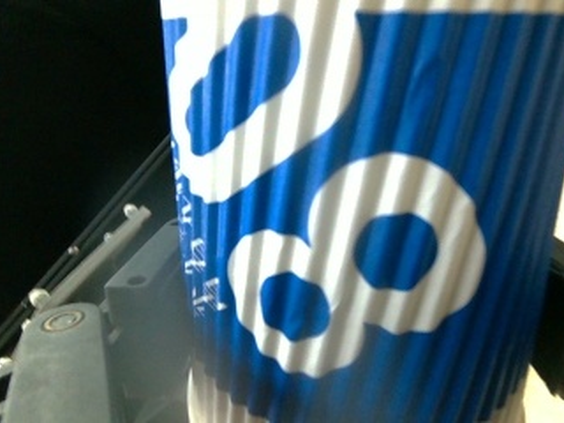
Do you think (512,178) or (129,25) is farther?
(129,25)

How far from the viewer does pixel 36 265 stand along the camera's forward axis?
1.110 meters

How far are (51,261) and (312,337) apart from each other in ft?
4.119

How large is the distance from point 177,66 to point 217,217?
0.021m

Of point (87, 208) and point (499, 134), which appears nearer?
point (499, 134)

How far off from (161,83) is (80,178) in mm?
373

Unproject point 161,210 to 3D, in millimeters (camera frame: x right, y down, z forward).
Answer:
(-367, -3, 1209)

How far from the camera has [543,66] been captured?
4.1cm

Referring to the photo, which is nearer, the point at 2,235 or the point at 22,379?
the point at 22,379

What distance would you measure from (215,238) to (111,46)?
52.04 inches

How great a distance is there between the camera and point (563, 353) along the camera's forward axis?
2.59 inches

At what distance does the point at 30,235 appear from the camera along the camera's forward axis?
43.47 inches

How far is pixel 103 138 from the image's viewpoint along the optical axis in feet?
3.819

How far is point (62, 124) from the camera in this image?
1.128 meters

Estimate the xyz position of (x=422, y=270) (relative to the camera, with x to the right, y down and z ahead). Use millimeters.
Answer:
(18, 7, 47)

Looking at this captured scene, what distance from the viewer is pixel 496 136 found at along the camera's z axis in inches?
1.65

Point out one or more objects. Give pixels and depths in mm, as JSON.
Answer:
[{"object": "cup", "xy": [362, 219], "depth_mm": 46}]

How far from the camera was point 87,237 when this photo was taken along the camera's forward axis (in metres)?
1.131
